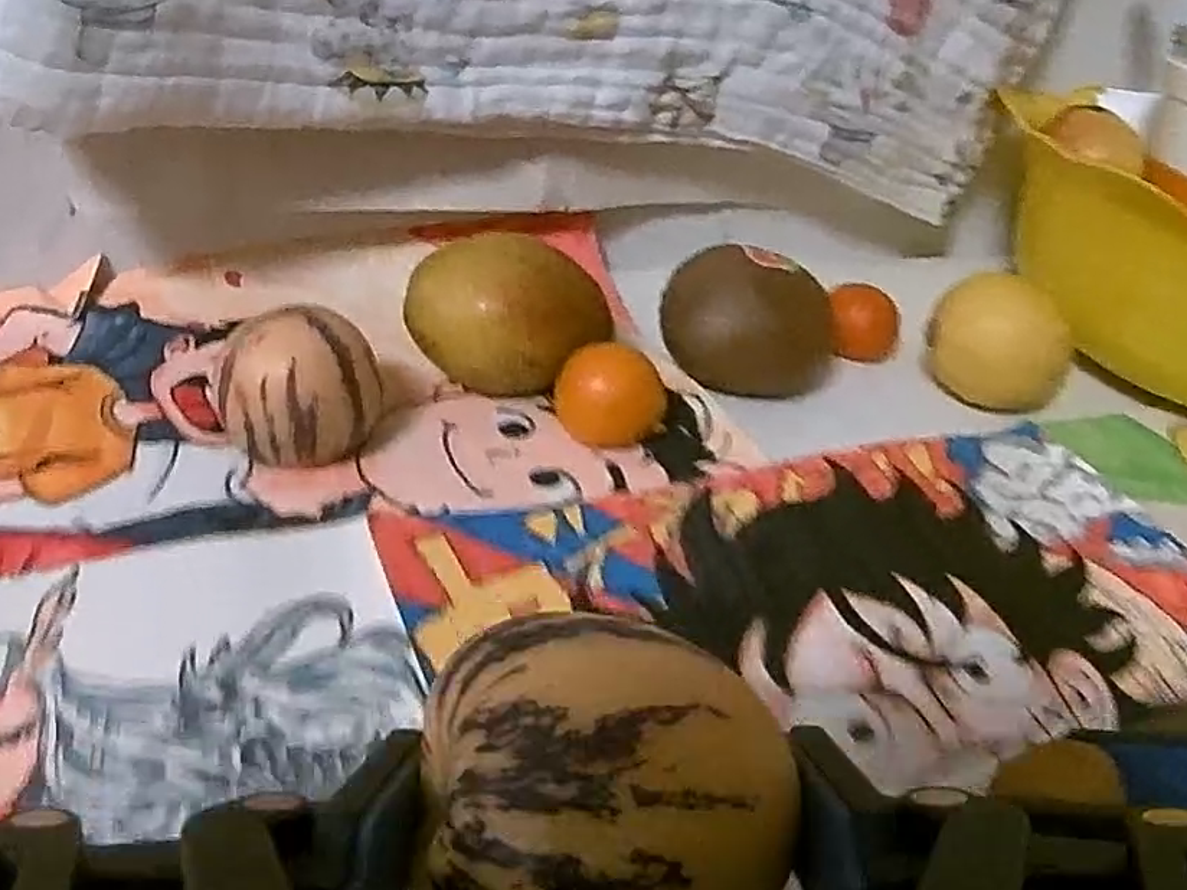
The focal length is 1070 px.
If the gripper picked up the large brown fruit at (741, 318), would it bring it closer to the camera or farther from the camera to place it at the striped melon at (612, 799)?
Closer
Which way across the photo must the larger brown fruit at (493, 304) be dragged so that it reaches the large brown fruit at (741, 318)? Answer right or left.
Right
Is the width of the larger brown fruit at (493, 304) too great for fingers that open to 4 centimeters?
Yep
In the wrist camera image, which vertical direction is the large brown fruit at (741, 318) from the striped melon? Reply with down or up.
Up
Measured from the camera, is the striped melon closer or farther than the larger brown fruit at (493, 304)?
Closer
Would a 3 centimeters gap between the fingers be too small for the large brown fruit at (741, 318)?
Yep
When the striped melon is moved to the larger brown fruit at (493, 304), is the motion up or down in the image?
Up
